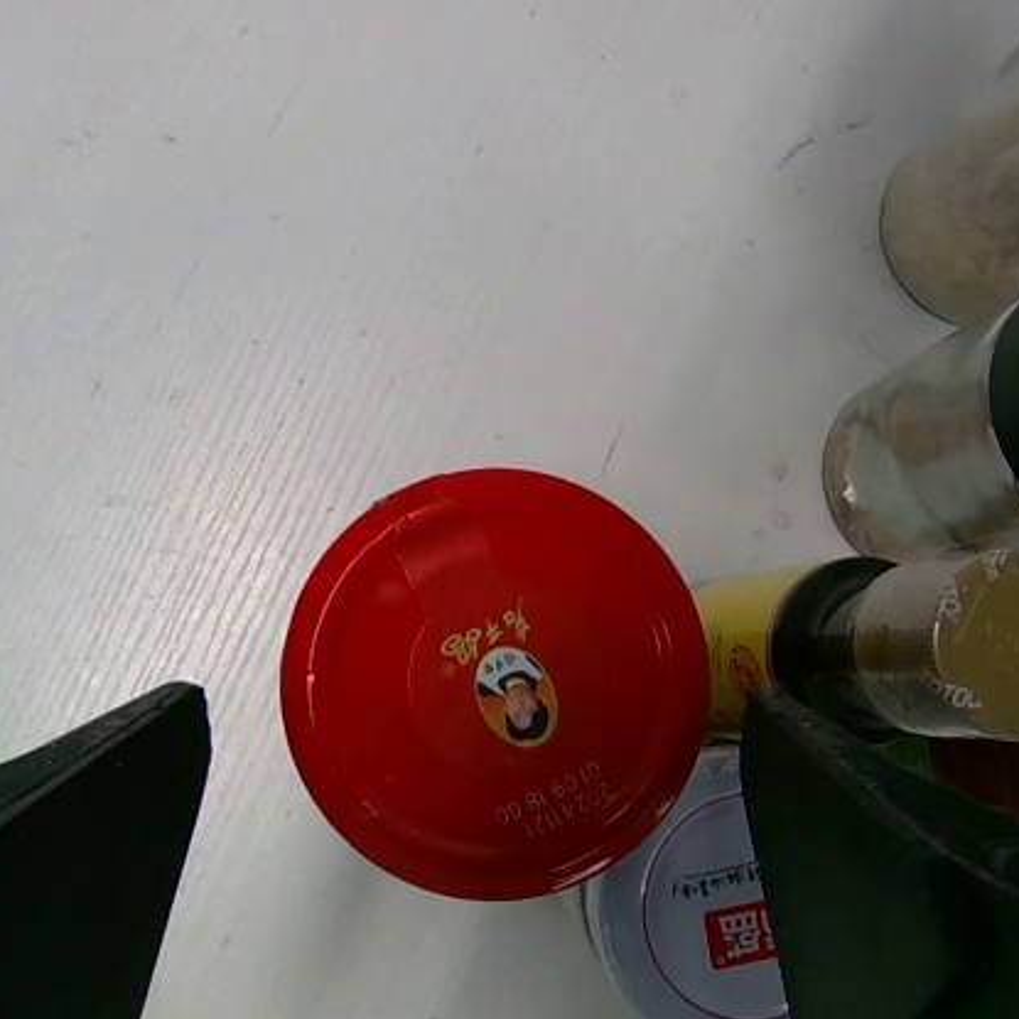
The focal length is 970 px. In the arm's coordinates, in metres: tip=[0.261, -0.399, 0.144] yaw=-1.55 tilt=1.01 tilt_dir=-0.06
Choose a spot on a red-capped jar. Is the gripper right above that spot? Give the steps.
Red-capped jar: at (499, 656)
Where the gripper would land: (469, 707)
Offset right in the picture ≈ 0.004 m
Offset up in the picture ≈ 0.008 m
Picture right, in the arm's axes = (cos(yaw), sin(yaw)) = (cos(-1.55), sin(-1.55)) = (0.021, -1.000)
Picture up, in the arm's axes = (-sin(yaw), cos(yaw)) = (1.000, 0.021)
Move = offset right · picture right + offset up · picture up = 0.004 · (0.021, -1.000) + 0.008 · (1.000, 0.021) = (0.008, -0.004) m
New position = tip + move = (0.261, -0.399) + (0.008, -0.004) = (0.269, -0.403) m
Distance to move = √(0.008² + (-0.004)²) = 0.009 m
Lined up (within 0.02 m)? 0.009 < 0.02, so yes
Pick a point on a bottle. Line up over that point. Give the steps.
Bottle: at (983, 644)
Where the gripper would land: (469, 707)
Offset right in the picture ≈ 0.072 m
Offset up in the picture ≈ 0.010 m
Picture right, in the arm's axes = (cos(yaw), sin(yaw)) = (cos(-1.55), sin(-1.55)) = (0.021, -1.000)
Picture up, in the arm's axes = (-sin(yaw), cos(yaw)) = (1.000, 0.021)
Move = offset right · picture right + offset up · picture up = 0.072 · (0.021, -1.000) + 0.010 · (1.000, 0.021) = (0.012, -0.072) m
New position = tip + move = (0.261, -0.399) + (0.012, -0.072) = (0.273, -0.471) m
Distance to move = √(0.012² + (-0.072)²) = 0.073 m
Lined up already (within 0.02 m)? 0.073 ≥ 0.02, so no
